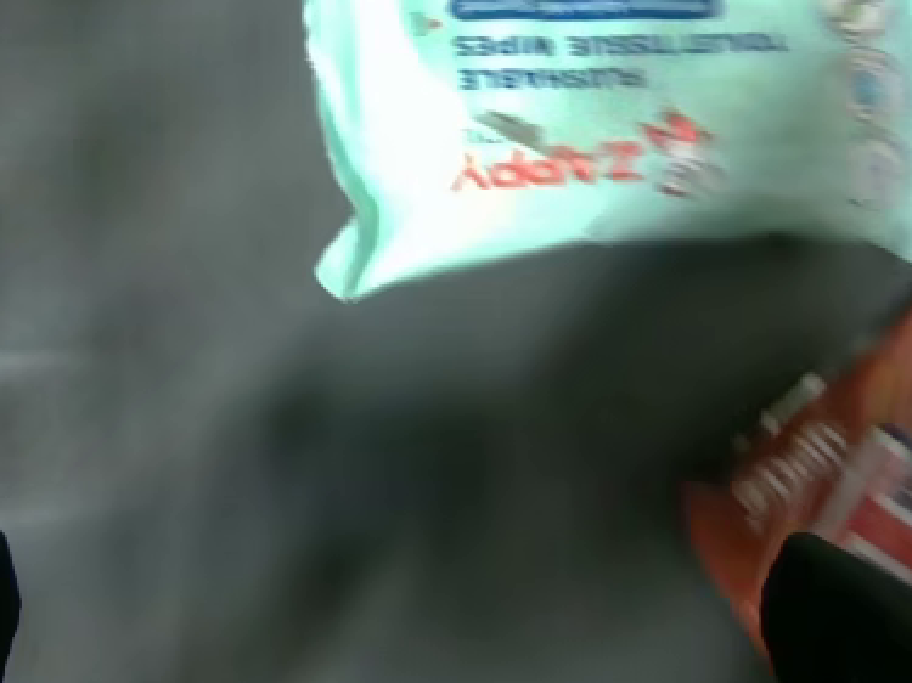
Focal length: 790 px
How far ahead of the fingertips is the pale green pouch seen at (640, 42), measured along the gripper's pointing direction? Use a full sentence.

The approach-axis offset between the TCP and the pale green pouch seen at (640, 42) is 3.0 inches.

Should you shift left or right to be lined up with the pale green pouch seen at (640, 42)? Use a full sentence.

From the hand's current position, the pale green pouch seen at (640, 42) is to the right.

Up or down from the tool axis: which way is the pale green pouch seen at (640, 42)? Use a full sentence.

To aim directly at the pale green pouch seen at (640, 42), the end effector must shift, in its own frame, up.

